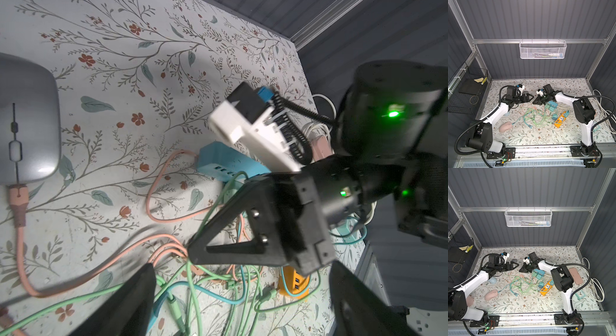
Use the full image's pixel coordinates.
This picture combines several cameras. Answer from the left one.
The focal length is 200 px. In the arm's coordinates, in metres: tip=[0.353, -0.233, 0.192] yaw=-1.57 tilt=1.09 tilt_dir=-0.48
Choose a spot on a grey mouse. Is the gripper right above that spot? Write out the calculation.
Grey mouse: pixel (9, 117)
Where the gripper would land: (133, 263)
Offset right in the image ~ -0.124 m
Offset up in the image ~ 0.102 m
Image right, in the arm's axes = (cos(yaw), sin(yaw)) = (cos(-1.57), sin(-1.57)) = (0.001, -1.000)
Image up, in the arm's axes = (-sin(yaw), cos(yaw)) = (1.000, 0.001)
Move = offset right * image right + offset up * image up = -0.124 * (0.001, -1.000) + 0.102 * (1.000, 0.001) = (0.102, 0.124) m
New position = tip + move = (0.353, -0.233) + (0.102, 0.124) = (0.455, -0.109) m
Length of the move = sqrt(0.102**2 + 0.124**2) = 0.161 m
Lined up (within 0.02 m)? 0.161 >= 0.02, so no
